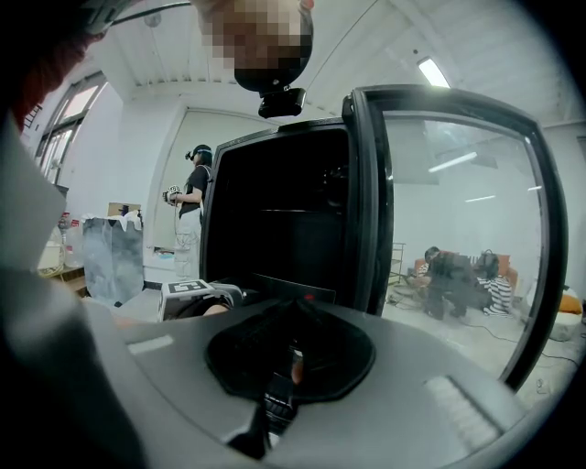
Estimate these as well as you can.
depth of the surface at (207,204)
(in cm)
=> 29.8 cm.
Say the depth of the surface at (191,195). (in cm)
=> Close to 94.7 cm.
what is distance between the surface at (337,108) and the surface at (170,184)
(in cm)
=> It's about 257.6 cm.
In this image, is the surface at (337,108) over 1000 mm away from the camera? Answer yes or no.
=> Yes.
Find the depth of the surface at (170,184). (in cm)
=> Approximately 132.2 cm.
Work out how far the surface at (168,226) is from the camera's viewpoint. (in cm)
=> Its depth is about 128.3 cm.
